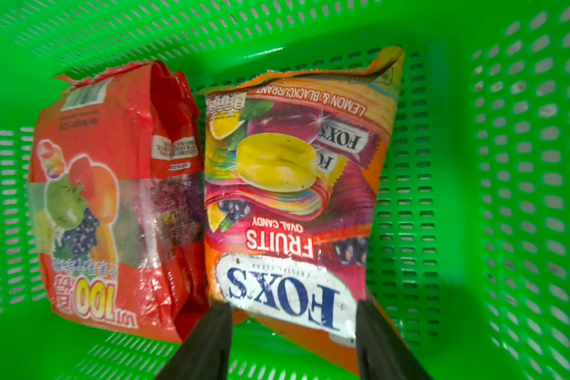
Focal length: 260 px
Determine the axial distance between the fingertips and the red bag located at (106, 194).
I'd say 7.3 cm.

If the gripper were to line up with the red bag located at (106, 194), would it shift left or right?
Looks like left.

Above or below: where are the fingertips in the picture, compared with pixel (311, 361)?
The fingertips appear above pixel (311, 361) in the picture.

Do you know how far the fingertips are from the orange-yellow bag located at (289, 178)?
Distance is 6.0 cm.

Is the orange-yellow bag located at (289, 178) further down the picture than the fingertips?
No.

